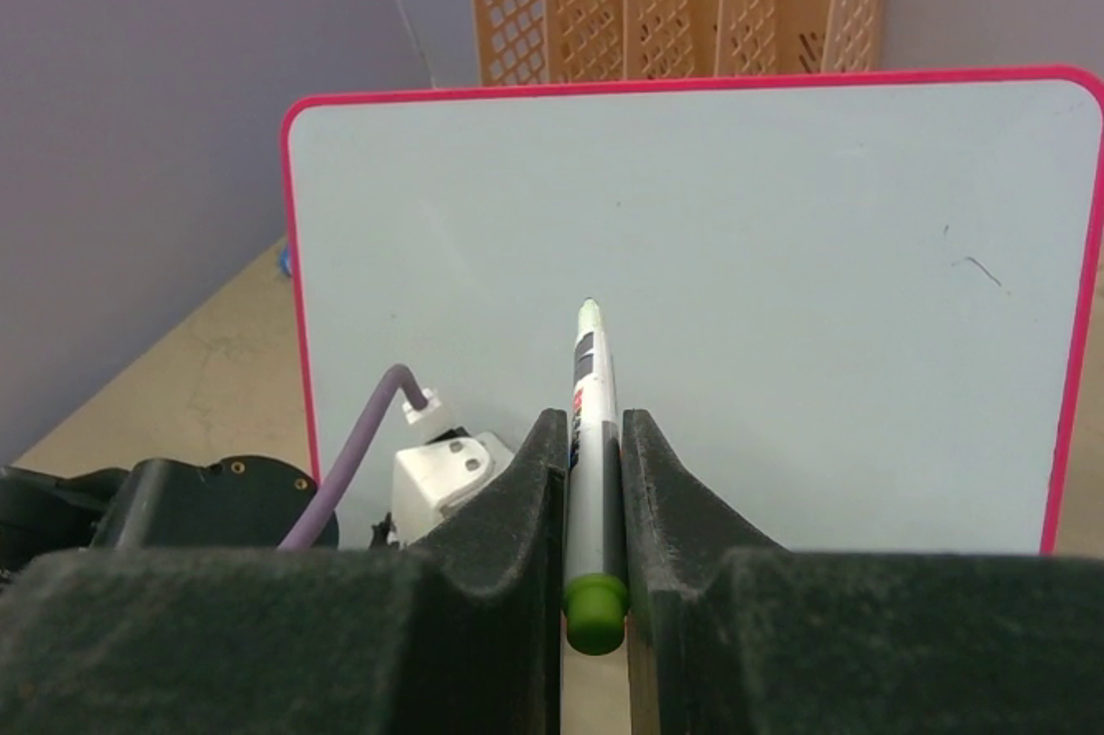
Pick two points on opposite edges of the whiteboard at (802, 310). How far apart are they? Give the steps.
Physical size: about 40.6 cm
Endpoints: (298, 310), (1088, 310)
Size in the image = 1088 - 298 = 790 px
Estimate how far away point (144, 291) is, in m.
0.715
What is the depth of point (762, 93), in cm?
32.9
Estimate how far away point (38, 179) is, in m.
0.616
